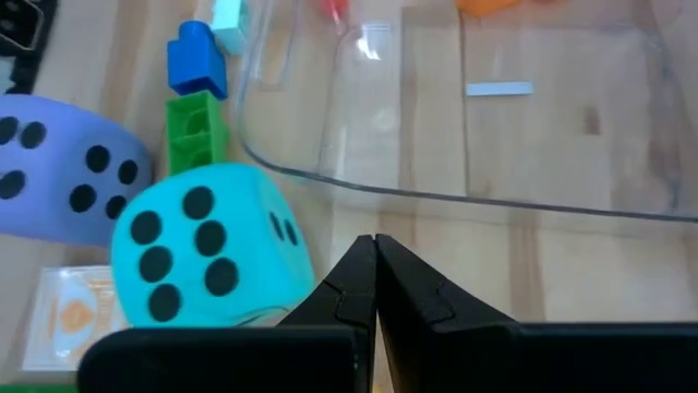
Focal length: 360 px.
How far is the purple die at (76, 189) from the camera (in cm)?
21.7
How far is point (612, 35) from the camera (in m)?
0.248
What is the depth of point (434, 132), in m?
0.248
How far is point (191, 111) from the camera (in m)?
0.242
